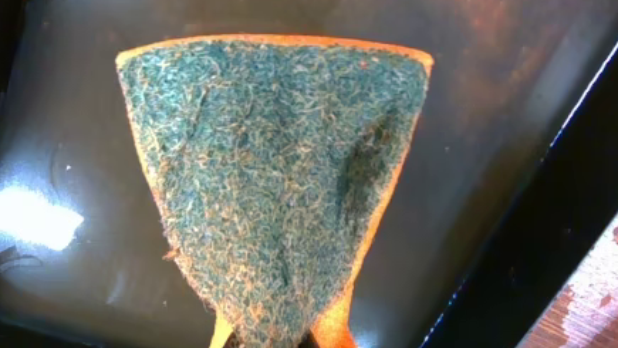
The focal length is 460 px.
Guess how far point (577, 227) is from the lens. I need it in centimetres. approximately 14.6 centimetres
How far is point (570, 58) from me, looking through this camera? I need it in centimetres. approximately 16.0 centimetres
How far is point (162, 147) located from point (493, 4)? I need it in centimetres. approximately 11.8 centimetres
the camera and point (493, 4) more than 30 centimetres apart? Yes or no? no
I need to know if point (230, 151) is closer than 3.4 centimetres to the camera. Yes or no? no
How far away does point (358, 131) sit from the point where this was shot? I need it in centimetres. approximately 9.0 centimetres
